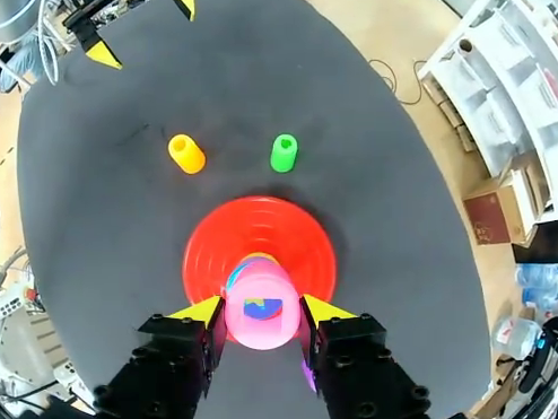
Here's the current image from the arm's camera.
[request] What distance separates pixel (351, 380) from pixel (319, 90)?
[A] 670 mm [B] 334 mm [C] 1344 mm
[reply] [B] 334 mm
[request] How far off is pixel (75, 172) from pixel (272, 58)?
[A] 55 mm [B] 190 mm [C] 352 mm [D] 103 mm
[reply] [C] 352 mm
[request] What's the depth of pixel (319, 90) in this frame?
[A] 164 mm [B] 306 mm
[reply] [B] 306 mm
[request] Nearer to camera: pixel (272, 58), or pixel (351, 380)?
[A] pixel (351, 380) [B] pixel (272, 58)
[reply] [A] pixel (351, 380)
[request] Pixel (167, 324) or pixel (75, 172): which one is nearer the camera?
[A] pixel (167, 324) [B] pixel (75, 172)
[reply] [A] pixel (167, 324)
